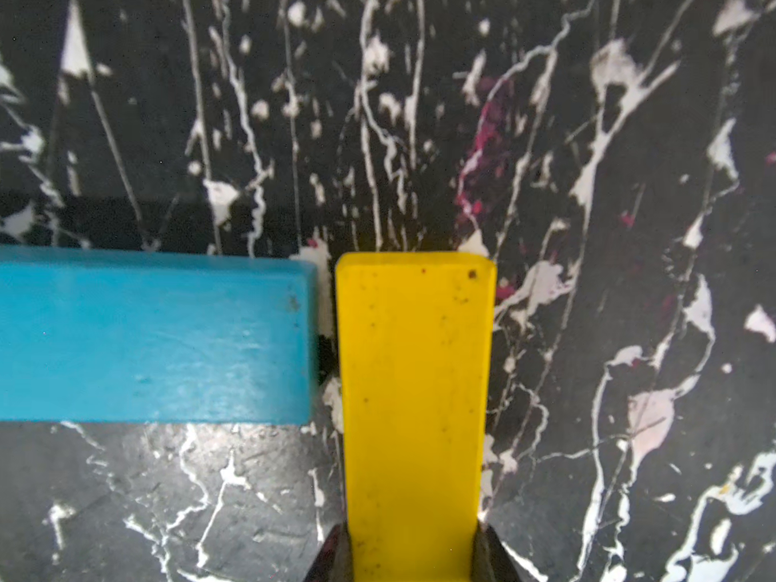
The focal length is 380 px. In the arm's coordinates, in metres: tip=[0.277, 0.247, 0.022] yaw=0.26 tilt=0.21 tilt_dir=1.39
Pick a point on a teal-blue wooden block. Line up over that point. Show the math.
Teal-blue wooden block: pixel (23, 332)
Where the gripper would land: (420, 543)
Error right in the image ≈ -0.071 m
Error up in the image ≈ 0.054 m
Image right, in the arm's axes = (cos(yaw), sin(yaw)) = (cos(0.26), sin(0.26)) = (0.966, 0.257)
Image up, in the arm's axes = (-sin(yaw), cos(yaw)) = (-0.257, 0.966)
Move = error right × image right + error up × image up = -0.071 × (0.966, 0.257) + 0.054 × (-0.257, 0.966) = (-0.082, 0.034) m
Goal = tip + move = (0.277, 0.247) + (-0.082, 0.034) = (0.195, 0.281) m
Distance to move = √((-0.082)² + 0.034²) = 0.089 m
Lined up before the move (within 0.02 m)? 0.089 ≥ 0.02, so no
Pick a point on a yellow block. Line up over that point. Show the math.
Yellow block: pixel (416, 301)
Where the gripper would land: (420, 543)
Error right in the image ≈ -0.003 m
Error up in the image ≈ 0.060 m
Image right, in the arm's axes = (cos(yaw), sin(yaw)) = (cos(0.26), sin(0.26)) = (0.966, 0.257)
Image up, in the arm's axes = (-sin(yaw), cos(yaw)) = (-0.257, 0.966)
Move = error right × image right + error up × image up = -0.003 × (0.966, 0.257) + 0.060 × (-0.257, 0.966) = (-0.018, 0.057) m
Goal = tip + move = (0.277, 0.247) + (-0.018, 0.057) = (0.259, 0.304) m
Distance to move = √((-0.018)² + 0.057²) = 0.060 m
Lined up before the move (within 0.02 m)? 0.060 ≥ 0.02, so no
